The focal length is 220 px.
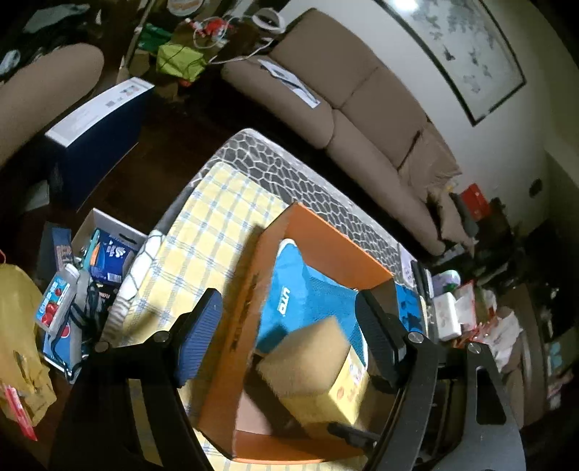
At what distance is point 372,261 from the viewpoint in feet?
1.119

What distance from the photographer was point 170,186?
2.350 feet

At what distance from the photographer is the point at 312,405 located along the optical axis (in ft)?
0.475

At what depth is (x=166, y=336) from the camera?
7.0 centimetres

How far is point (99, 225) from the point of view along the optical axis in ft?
1.393

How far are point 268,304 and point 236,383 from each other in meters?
0.117

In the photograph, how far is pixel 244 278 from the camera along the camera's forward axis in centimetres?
28.7

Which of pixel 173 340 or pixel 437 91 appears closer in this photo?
pixel 173 340

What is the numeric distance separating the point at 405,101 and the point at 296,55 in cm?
81.7

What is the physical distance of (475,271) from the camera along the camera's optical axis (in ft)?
7.381

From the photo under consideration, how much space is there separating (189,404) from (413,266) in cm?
78.4

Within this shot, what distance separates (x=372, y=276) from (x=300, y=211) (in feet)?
0.600

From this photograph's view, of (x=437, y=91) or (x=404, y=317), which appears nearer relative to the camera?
(x=404, y=317)

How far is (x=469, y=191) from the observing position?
177.0 centimetres

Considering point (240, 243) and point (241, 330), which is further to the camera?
point (240, 243)

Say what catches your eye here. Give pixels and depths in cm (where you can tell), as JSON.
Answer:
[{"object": "orange box", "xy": [337, 246], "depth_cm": 33.0}, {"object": "mosaic-patterned table", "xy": [261, 159], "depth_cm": 44.8}, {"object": "sponge", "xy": [311, 366], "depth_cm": 15.0}, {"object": "blue mesh bag", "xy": [290, 286]}, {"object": "dark blue carton", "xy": [98, 127]}, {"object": "yellow checked cloth", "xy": [203, 236], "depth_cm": 27.7}]

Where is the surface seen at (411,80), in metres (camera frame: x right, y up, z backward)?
(0.934, 1.152, -1.192)

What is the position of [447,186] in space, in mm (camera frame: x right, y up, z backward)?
(1396, 411, -1550)
